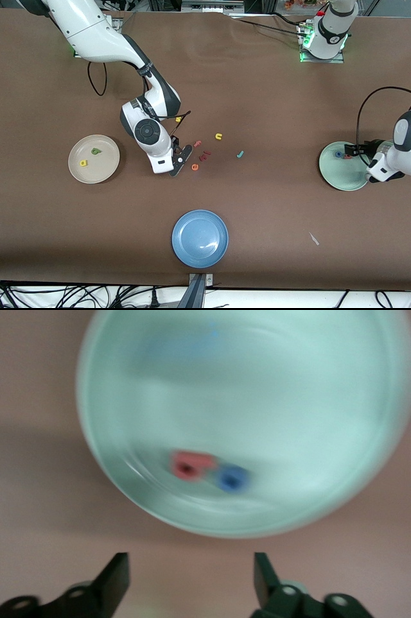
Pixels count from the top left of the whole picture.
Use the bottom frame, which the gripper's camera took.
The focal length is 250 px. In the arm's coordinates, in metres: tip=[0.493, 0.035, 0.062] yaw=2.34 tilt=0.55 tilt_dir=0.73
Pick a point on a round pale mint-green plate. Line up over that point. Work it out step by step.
Round pale mint-green plate: at (243, 406)
Spot straight below the gripper: (196, 495)
Gap right in the picture: about 0.036 m
Gap up in the picture: about 0.078 m
Picture right, in the arm's axes = (cos(yaw), sin(yaw)) = (cos(2.34), sin(2.34)) = (-0.696, 0.718)
Picture up, in the arm's axes = (-sin(yaw), cos(yaw)) = (-0.718, -0.696)
Move = gap right * picture right + gap up * picture up = 0.036 * (-0.696, 0.718) + 0.078 * (-0.718, -0.696) = (-0.081, -0.028) m
Target = tip + move = (0.493, 0.035) + (-0.081, -0.028) = (0.412, 0.007) m
Length of the move = sqrt((-0.081)^2 + (-0.028)^2) = 0.086 m
Already lined up (within 0.02 m)? 0.086 >= 0.02, so no
